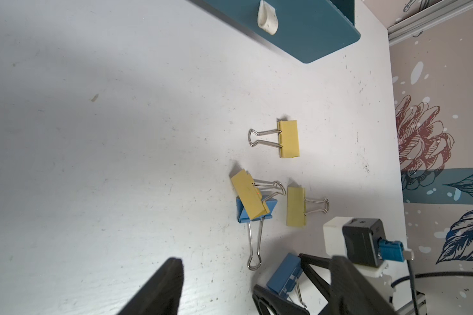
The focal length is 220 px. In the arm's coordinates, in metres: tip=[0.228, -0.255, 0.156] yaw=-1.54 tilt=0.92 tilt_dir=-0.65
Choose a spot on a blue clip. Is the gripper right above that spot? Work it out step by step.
Blue clip: pixel (243, 216)
Going straight down, the gripper lands at: (160, 224)
Gap right in the image ~ 0.089 m
Gap up in the image ~ 0.000 m
Image right, in the arm's axes = (cos(yaw), sin(yaw)) = (cos(-1.54), sin(-1.54)) = (0.031, -1.000)
Image up, in the arm's axes = (-sin(yaw), cos(yaw)) = (1.000, 0.031)
Move = gap right * image right + gap up * image up = 0.089 * (0.031, -1.000) + 0.000 * (1.000, 0.031) = (0.003, -0.089) m
Goal = tip + move = (0.228, -0.255) + (0.003, -0.089) = (0.231, -0.344) m
Length of the move = sqrt(0.003**2 + (-0.089)**2) = 0.089 m
Lined up (within 0.02 m)? 0.089 >= 0.02, so no
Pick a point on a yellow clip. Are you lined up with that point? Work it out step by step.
Yellow clip: pixel (296, 194)
Going straight down, the gripper lands at: (160, 224)
Gap right in the image ~ 0.179 m
Gap up in the image ~ 0.024 m
Image right, in the arm's axes = (cos(yaw), sin(yaw)) = (cos(-1.54), sin(-1.54)) = (0.031, -1.000)
Image up, in the arm's axes = (-sin(yaw), cos(yaw)) = (1.000, 0.031)
Move = gap right * image right + gap up * image up = 0.179 * (0.031, -1.000) + 0.024 * (1.000, 0.031) = (0.030, -0.178) m
Goal = tip + move = (0.228, -0.255) + (0.030, -0.178) = (0.258, -0.433) m
Length of the move = sqrt(0.030**2 + (-0.178)**2) = 0.181 m
Lined up (within 0.02 m)? 0.181 >= 0.02, so no
